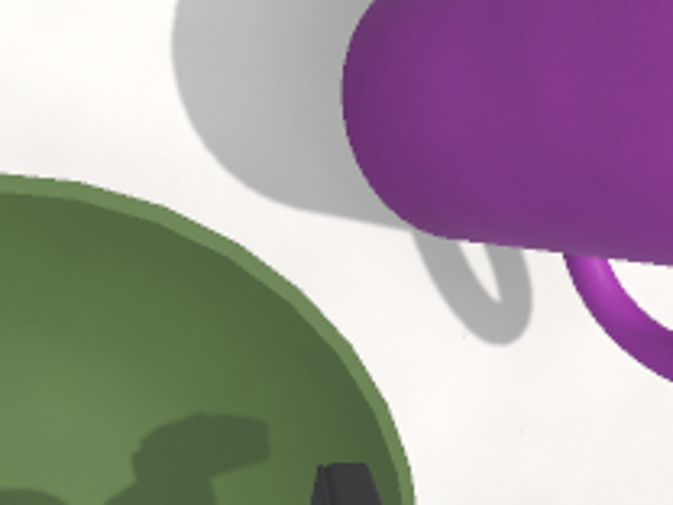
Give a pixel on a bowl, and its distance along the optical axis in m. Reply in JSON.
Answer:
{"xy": [33, 474], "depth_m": 0.155}

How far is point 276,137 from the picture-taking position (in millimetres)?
175

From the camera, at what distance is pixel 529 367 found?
208 millimetres

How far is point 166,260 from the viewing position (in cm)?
13.8

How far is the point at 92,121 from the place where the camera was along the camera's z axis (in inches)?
6.23

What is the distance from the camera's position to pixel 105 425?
16.1cm

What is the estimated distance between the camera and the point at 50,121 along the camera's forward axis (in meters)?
0.155

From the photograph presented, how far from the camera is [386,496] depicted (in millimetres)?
153

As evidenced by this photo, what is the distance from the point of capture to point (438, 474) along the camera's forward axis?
0.199 meters

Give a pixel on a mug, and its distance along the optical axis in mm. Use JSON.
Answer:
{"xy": [606, 101], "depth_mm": 102}
